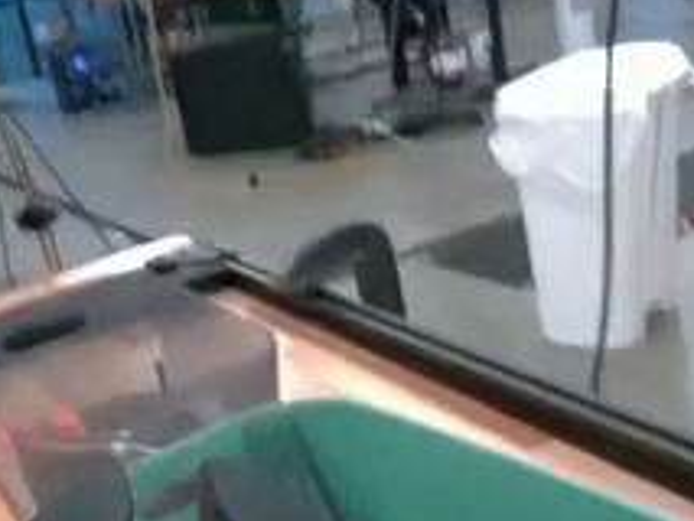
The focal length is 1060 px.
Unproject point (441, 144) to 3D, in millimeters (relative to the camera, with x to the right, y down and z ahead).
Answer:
(381, -505, 4952)

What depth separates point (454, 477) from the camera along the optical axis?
0.403 metres

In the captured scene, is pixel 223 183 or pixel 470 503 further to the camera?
pixel 223 183

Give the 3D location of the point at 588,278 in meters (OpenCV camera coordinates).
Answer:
(0.538, 0.046, 2.689)

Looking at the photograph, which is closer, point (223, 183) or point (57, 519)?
point (57, 519)

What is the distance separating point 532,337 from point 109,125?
3200mm

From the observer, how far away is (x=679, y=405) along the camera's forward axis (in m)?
2.417

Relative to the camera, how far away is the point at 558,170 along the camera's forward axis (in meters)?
2.587

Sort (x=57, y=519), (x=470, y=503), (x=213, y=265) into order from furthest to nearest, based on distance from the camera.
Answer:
(x=213, y=265) > (x=470, y=503) > (x=57, y=519)

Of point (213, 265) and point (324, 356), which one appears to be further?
point (213, 265)

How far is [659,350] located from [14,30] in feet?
11.813

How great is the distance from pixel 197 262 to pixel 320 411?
44.8 centimetres

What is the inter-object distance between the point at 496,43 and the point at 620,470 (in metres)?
5.076

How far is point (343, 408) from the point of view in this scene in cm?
44.1

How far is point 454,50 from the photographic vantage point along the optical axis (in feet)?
18.760

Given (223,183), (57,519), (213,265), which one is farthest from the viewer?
(223,183)

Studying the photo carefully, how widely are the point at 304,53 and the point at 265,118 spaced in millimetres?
346

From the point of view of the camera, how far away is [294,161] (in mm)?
5051

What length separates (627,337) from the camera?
277.3cm

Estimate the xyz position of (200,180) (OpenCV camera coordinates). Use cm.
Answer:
(-68.9, -37.3, 495.6)

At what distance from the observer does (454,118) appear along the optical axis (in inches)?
205.91

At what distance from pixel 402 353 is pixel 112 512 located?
57.6 cm

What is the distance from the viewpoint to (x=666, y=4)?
18.903ft
